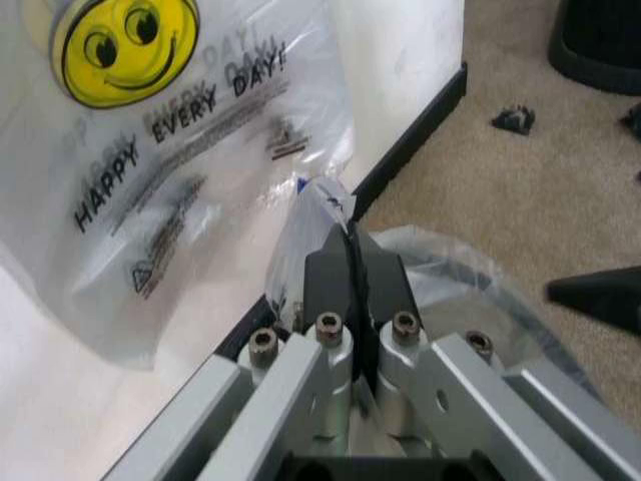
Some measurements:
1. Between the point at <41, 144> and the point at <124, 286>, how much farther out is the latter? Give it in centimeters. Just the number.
6
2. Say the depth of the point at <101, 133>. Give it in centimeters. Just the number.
27
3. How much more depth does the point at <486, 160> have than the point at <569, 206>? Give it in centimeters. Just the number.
8
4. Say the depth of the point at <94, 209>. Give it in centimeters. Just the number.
26
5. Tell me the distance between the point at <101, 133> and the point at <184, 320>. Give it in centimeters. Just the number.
20
